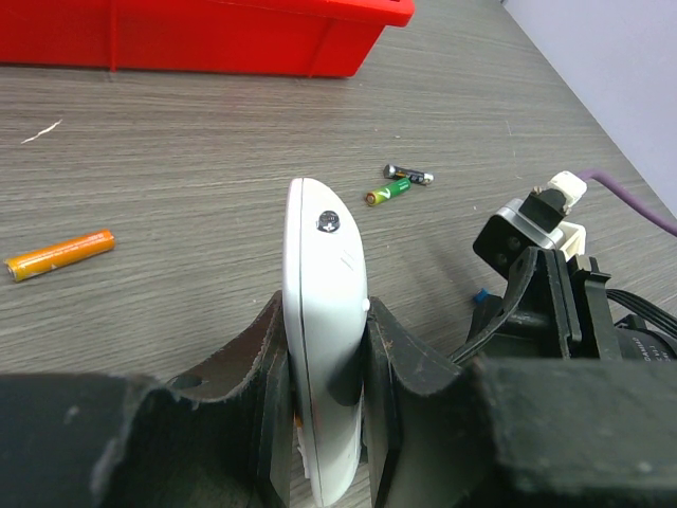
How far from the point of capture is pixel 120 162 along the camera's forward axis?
232 millimetres

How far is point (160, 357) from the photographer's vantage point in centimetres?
18.9

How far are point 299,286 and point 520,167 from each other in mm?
407

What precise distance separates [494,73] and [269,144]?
0.378m

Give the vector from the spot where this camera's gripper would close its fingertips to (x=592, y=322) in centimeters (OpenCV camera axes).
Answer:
(11.2, 1.0, 2.7)

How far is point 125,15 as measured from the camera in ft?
0.745

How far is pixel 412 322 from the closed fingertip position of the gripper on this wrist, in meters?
0.127

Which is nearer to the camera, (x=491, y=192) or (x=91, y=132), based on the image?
(x=91, y=132)

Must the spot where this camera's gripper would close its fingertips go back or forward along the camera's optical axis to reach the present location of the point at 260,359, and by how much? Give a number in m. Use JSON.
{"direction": "back", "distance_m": 0.060}

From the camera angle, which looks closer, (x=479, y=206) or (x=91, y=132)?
(x=91, y=132)

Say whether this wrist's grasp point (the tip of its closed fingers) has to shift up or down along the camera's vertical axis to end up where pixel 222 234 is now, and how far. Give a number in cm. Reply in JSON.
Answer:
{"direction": "up", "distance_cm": 3.1}

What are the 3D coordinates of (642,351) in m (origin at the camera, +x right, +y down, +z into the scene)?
(0.136, 0.043, 0.184)

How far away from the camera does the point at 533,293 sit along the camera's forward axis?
19.7 cm

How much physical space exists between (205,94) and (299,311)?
0.249 meters

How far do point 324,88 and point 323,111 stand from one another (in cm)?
3.1

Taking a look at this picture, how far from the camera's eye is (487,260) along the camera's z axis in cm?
27.2

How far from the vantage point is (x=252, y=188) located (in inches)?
10.33

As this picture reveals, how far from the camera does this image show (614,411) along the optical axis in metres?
0.032

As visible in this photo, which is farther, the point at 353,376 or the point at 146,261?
the point at 146,261

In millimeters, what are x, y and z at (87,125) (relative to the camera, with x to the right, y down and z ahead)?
(-144, -75, 234)

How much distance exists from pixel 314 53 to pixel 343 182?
0.106 m

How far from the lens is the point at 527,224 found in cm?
24.3

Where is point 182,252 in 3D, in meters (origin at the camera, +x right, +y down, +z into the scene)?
(-0.084, -0.002, 0.220)

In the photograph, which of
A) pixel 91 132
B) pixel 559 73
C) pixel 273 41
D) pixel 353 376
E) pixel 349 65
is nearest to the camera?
pixel 353 376

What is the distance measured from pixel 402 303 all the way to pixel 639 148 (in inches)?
21.02

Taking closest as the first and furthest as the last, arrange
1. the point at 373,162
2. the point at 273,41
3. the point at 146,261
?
1. the point at 146,261
2. the point at 273,41
3. the point at 373,162

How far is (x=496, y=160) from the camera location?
16.36 inches
